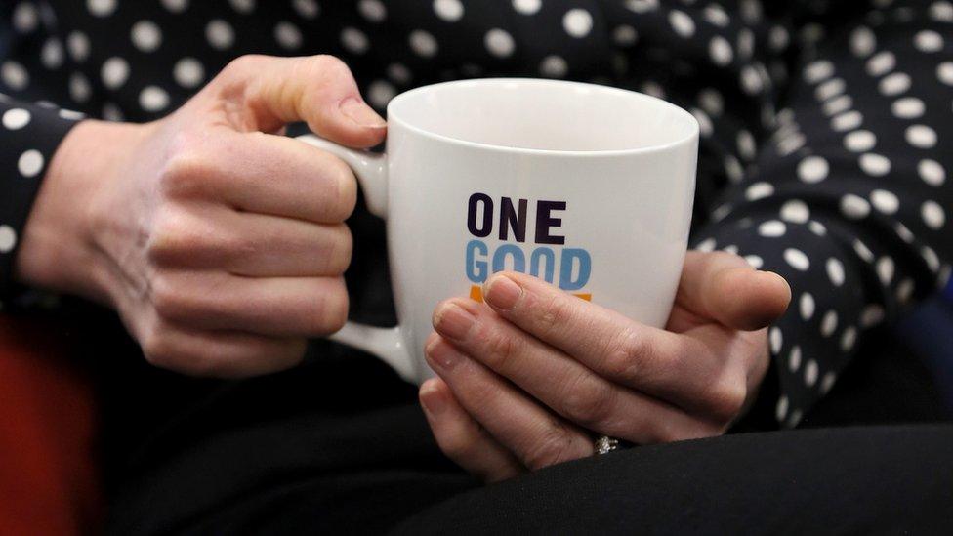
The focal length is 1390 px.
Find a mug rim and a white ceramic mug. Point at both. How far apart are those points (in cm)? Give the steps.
Mug rim: pixel (536, 150), depth ≈ 40.8 cm
White ceramic mug: pixel (525, 199), depth ≈ 41.4 cm
Offset in the image plane ≈ 1.4 cm
Depth offset = 41.4 - 40.8 = 0.6 cm
Distance = sqrt(offset in the image plane^2 + depth offset^2) = sqrt(1.4^2 + 0.6^2) = 1.5 cm
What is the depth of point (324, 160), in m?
0.45
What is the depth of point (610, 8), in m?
0.57
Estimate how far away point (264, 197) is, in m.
0.45
